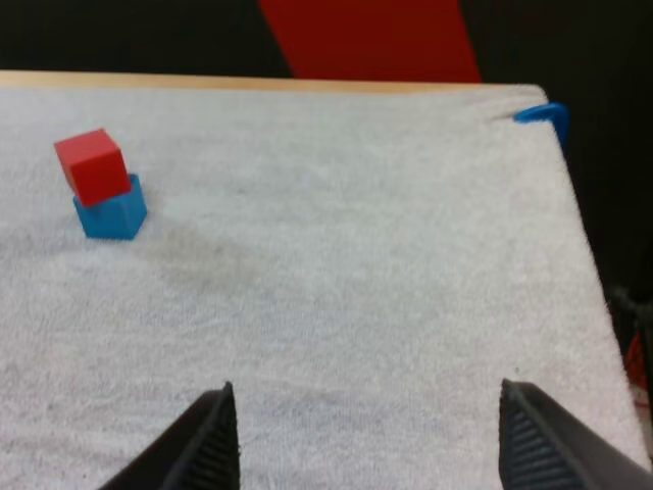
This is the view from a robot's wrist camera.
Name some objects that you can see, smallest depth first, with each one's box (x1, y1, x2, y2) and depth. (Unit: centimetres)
red cube: [54, 129, 131, 206]; 47.1 cm
white cloth: [0, 87, 647, 490]; 48.5 cm
blue cube: [73, 174, 147, 240]; 50.2 cm

